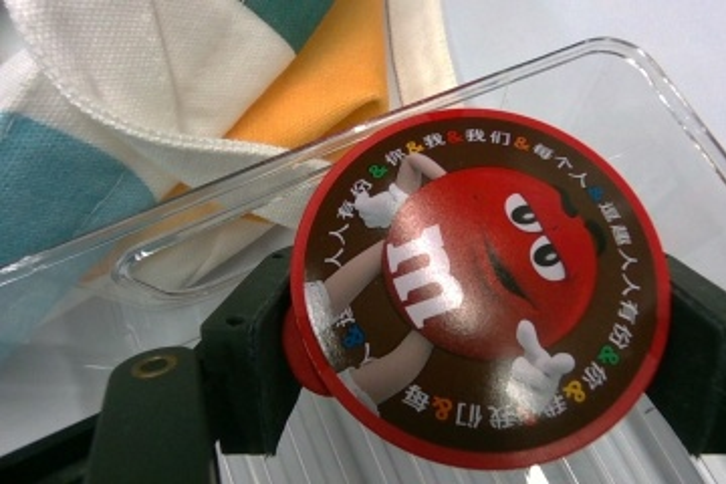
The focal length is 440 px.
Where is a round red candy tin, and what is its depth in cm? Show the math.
Pixel: (535, 226)
Edges: (293, 274), (667, 303)
Size in pixels = √((667 − 293)² + (303 − 274)²) = 375 px
True size ≈ 6.4 cm
Distance = focal length × true size / size in pixels = 440 × 6.4 / 375 = 7.5 cm
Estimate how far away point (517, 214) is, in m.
0.079
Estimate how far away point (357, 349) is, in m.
0.071
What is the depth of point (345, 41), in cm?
14.0
